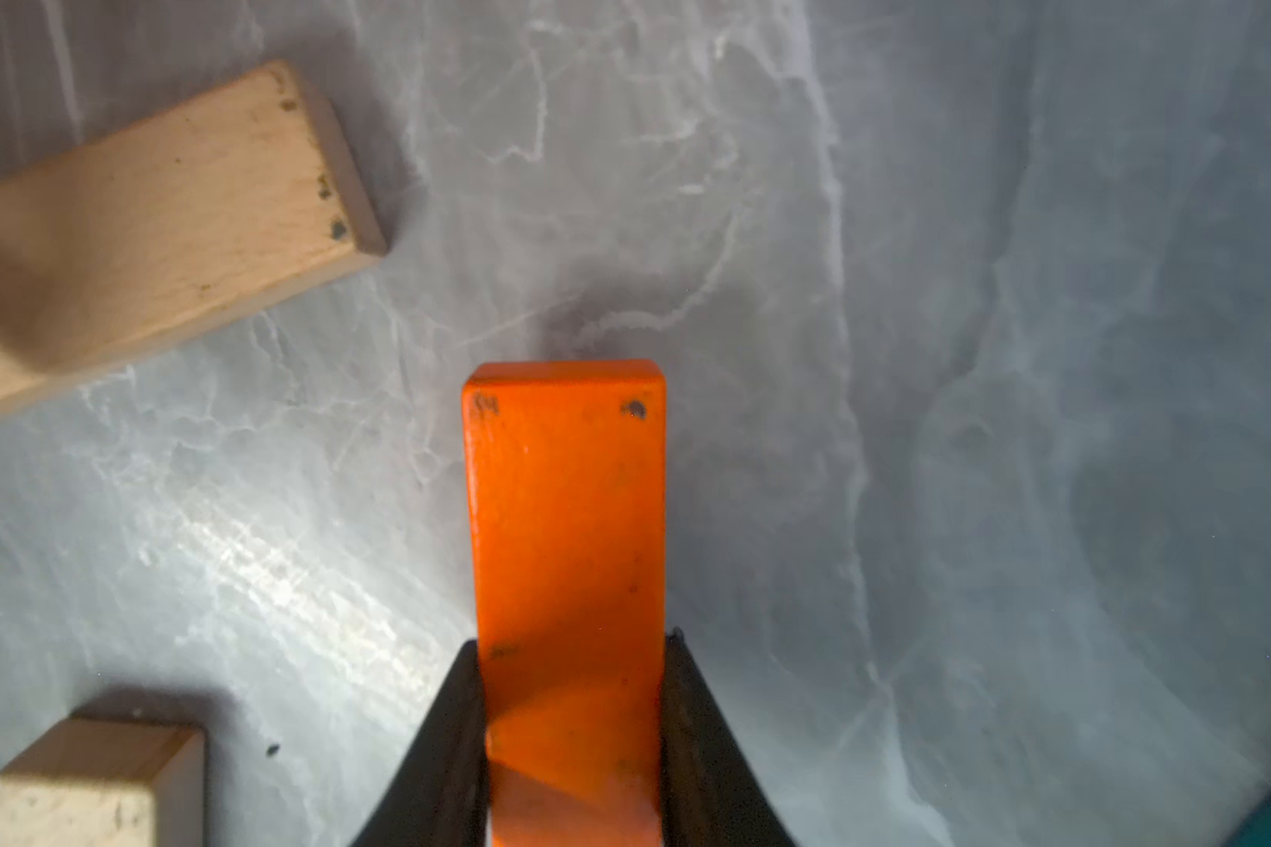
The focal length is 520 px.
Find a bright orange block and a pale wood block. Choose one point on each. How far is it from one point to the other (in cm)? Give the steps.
Bright orange block: pixel (565, 425), depth ≈ 7.9 cm
Pale wood block: pixel (105, 783), depth ≈ 9.4 cm
Difference in the image plane ≈ 10.4 cm
Depth difference = 9.4 - 7.9 = 1.5 cm
Distance = √(difference in the image plane² + depth difference²) = √(10.4² + 1.5²) = 10.5 cm
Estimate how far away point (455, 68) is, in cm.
9.6
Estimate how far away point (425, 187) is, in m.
0.098
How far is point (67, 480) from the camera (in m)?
0.102
